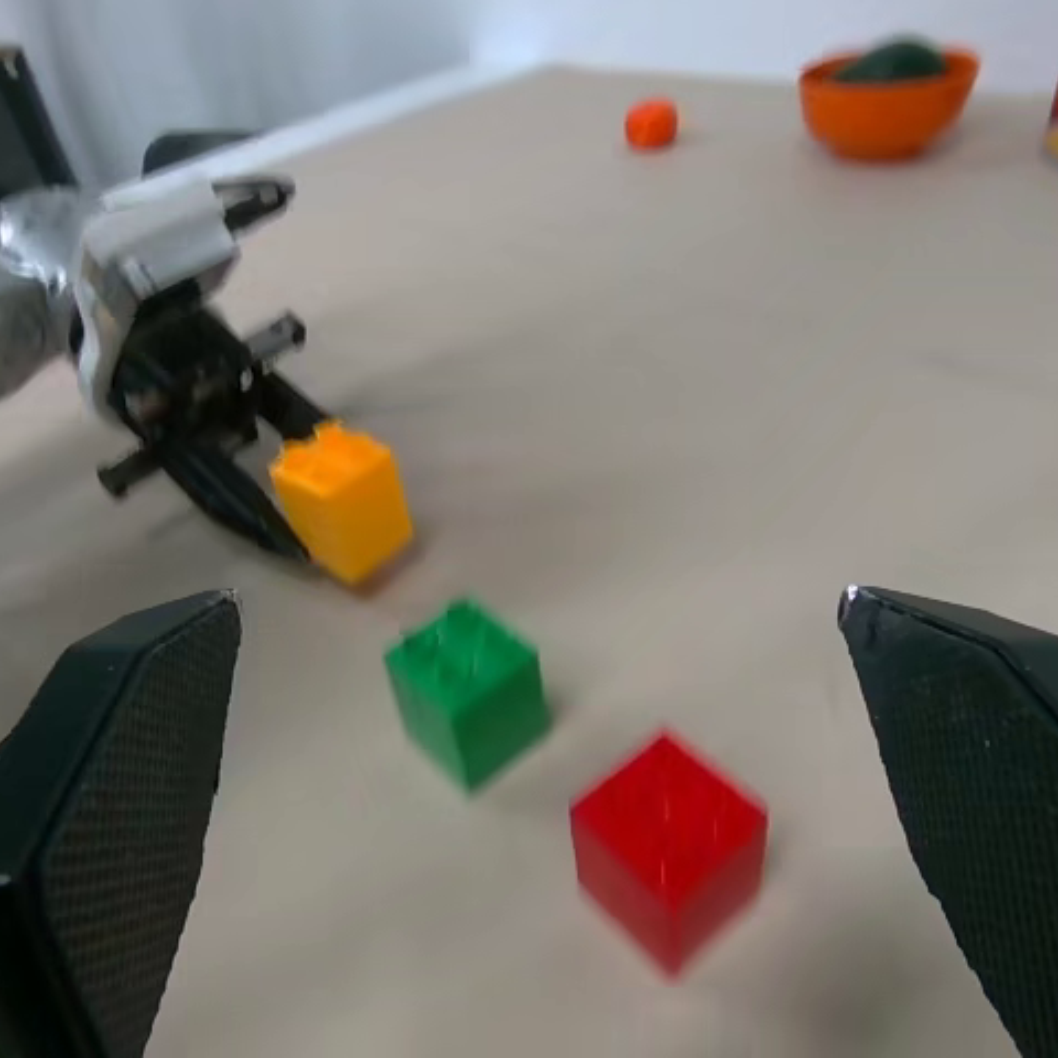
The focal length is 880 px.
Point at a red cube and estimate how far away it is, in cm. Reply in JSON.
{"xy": [668, 845], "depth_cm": 17.4}
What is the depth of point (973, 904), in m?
0.076
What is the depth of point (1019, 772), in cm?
7.0
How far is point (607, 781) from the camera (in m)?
0.188
